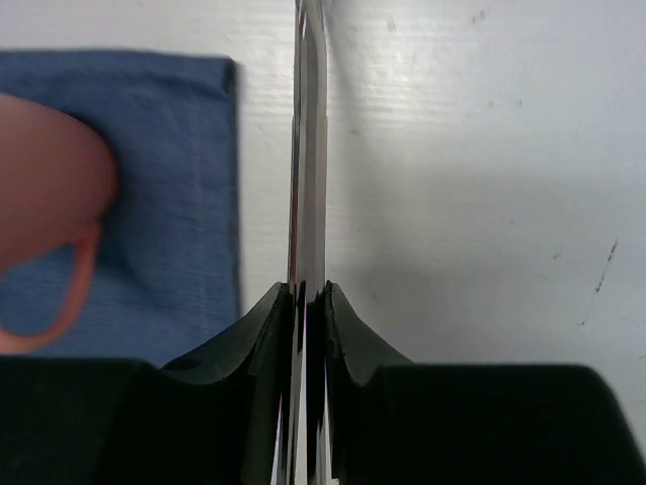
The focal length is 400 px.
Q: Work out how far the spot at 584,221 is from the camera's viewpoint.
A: Depth: 18.0 cm.
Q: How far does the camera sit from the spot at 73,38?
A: Depth: 20.2 cm.
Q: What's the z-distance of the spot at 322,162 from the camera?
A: It's 19.4 cm away.
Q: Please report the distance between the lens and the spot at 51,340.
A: It's about 17.3 cm away.
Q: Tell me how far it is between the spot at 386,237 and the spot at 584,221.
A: That's roughly 9.1 cm.
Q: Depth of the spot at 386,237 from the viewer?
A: About 19.9 cm from the camera.
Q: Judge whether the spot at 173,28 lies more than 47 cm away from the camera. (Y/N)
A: N.
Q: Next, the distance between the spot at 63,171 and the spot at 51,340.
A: Straight line: 7.5 cm.
